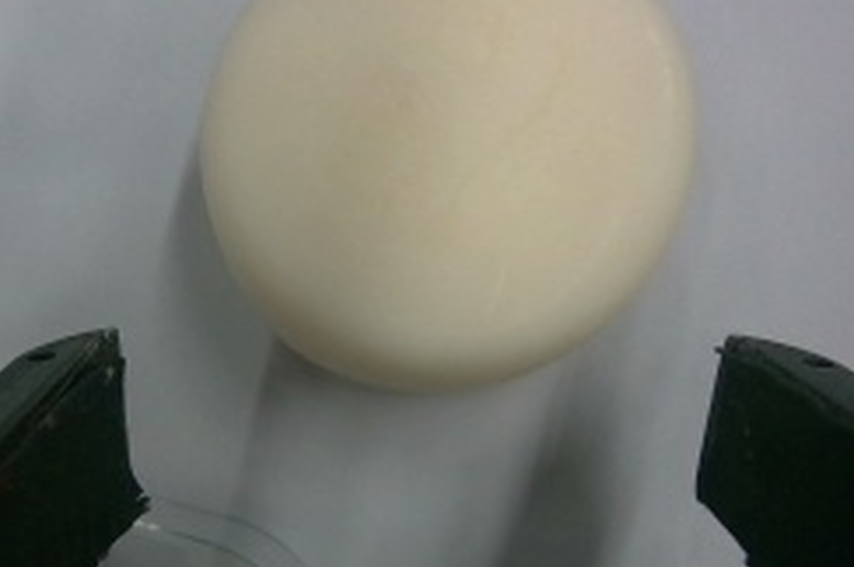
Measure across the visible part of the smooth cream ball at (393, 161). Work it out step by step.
Physical span ≈ 6.1 cm
Edge pixels: (204, 161), (691, 161)
Span in pixels = 691 - 204 = 487 px
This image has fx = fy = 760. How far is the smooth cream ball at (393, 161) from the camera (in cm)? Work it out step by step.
Distance = focal length × physical span / span in pixels = 760 × 6.1 / 487 = 9.5 cm
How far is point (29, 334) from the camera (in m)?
0.136
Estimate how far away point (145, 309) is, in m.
0.134
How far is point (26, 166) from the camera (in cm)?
13.7
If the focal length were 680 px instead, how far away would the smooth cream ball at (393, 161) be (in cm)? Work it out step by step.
Distance = focal length × physical span / span in pixels = 680 × 6.1 / 487 = 8.5 cm
